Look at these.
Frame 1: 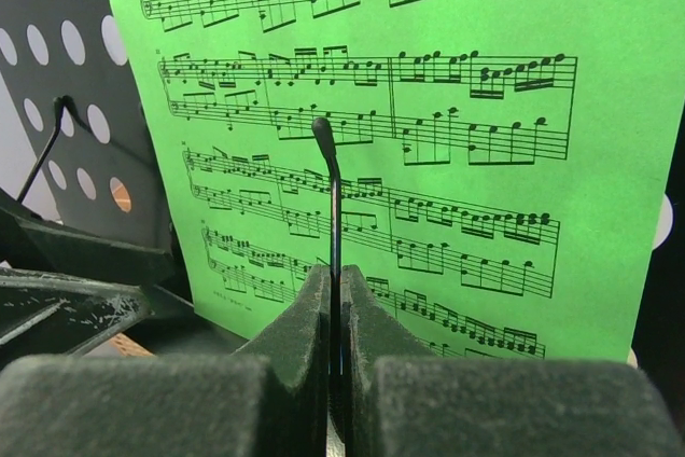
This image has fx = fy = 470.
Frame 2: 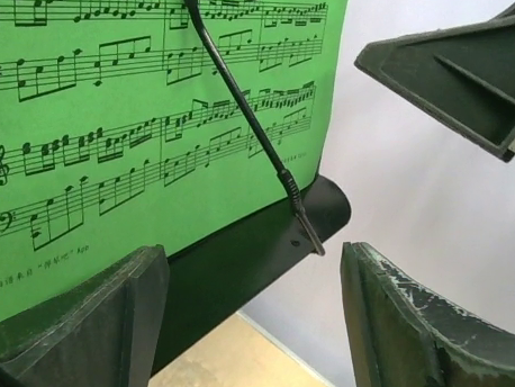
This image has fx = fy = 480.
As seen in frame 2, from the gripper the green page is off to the left.
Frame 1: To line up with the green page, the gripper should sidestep right.
